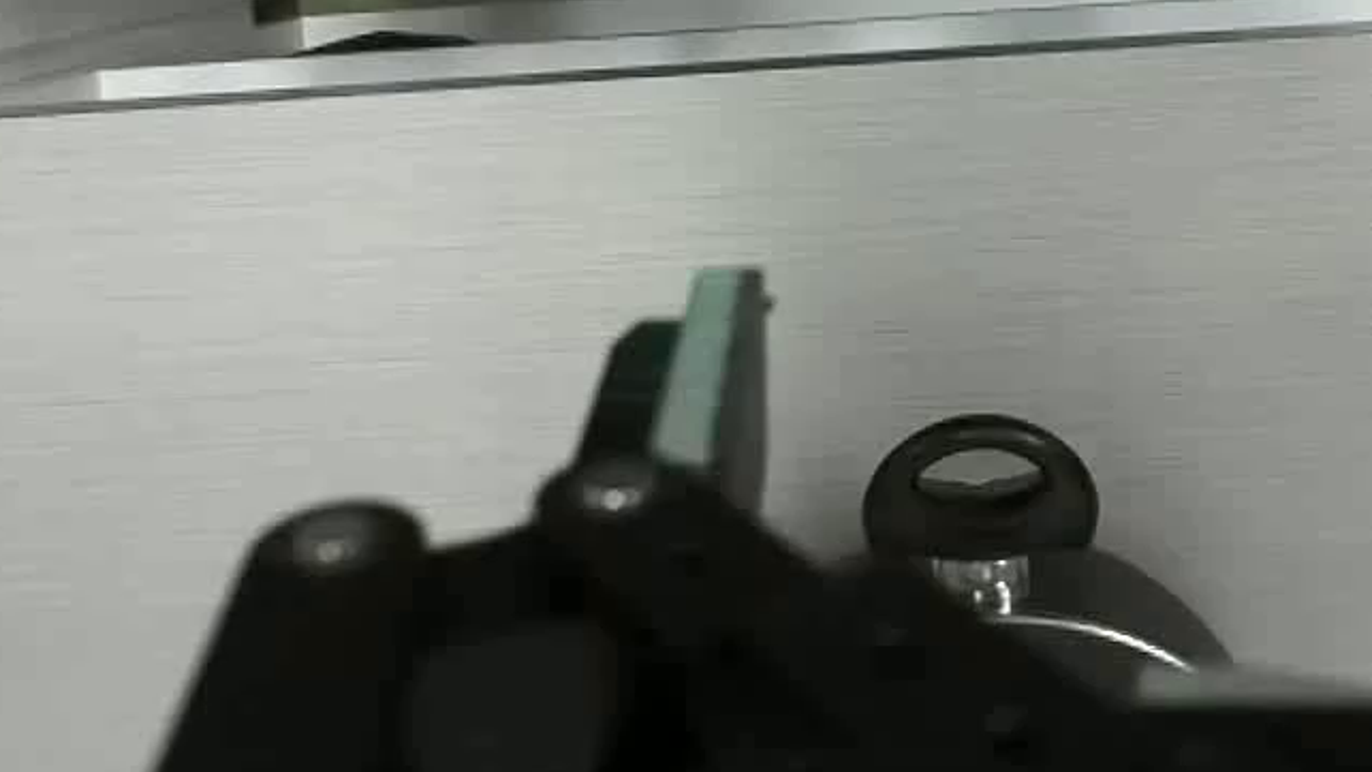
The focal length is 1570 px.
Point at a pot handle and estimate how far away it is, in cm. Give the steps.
Position in the image: (1020, 516)
Endpoints: (866, 487), (1095, 487)
Apparent size = 1095 − 866 = 229 px
Real size ≈ 8.2 cm
Distance from the camera = focal length × real size ÷ apparent size = 1570 × 8.2 ÷ 229 = 56.2 cm
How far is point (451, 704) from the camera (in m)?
0.11
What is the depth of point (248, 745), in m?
0.09
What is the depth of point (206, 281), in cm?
65.7
